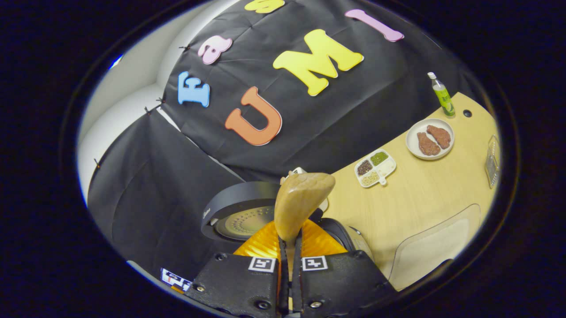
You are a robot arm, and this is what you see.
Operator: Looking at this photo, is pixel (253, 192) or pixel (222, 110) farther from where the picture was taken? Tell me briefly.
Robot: pixel (222, 110)
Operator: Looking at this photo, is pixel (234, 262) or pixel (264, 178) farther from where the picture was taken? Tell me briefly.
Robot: pixel (264, 178)
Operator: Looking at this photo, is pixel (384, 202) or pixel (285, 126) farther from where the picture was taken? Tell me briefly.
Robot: pixel (285, 126)
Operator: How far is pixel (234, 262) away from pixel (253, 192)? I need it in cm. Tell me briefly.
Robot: Roughly 12.7 cm.
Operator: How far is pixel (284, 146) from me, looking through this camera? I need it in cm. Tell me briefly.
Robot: Depth: 78.1 cm.
